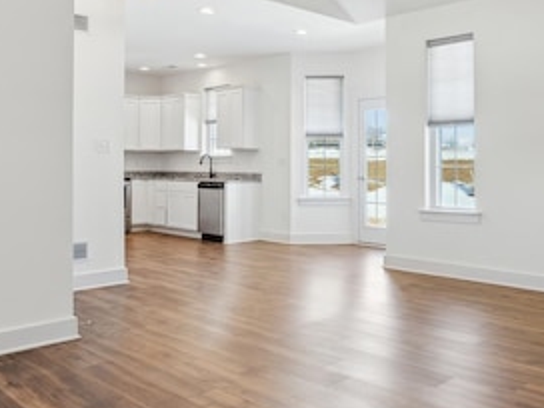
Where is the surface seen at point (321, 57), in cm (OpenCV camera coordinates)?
(71, -210, 855)

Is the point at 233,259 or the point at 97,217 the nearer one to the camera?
the point at 97,217

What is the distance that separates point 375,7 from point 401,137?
139cm

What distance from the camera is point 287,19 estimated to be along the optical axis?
21.3ft

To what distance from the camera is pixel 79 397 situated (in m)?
3.11

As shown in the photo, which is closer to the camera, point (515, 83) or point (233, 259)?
point (515, 83)

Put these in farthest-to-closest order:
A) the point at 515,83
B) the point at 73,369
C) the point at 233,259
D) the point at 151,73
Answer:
the point at 151,73, the point at 233,259, the point at 515,83, the point at 73,369

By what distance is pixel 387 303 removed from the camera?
4.87 meters

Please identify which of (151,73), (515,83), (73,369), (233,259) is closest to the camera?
(73,369)

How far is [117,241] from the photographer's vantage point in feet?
19.2

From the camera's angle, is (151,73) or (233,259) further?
(151,73)

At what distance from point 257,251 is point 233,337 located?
3979 millimetres

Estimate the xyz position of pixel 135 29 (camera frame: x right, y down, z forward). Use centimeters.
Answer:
(-155, -203, 714)

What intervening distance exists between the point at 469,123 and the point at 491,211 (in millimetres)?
901

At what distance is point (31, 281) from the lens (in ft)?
12.8

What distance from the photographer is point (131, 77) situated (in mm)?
10916

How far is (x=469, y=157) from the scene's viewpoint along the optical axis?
5910 millimetres

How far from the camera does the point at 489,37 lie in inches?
214

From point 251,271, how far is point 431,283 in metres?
1.88

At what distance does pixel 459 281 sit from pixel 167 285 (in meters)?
2.70

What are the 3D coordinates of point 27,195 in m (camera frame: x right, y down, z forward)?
(-1.43, -0.07, 3.83)

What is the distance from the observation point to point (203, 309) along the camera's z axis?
482cm

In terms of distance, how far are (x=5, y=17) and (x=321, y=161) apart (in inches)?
219
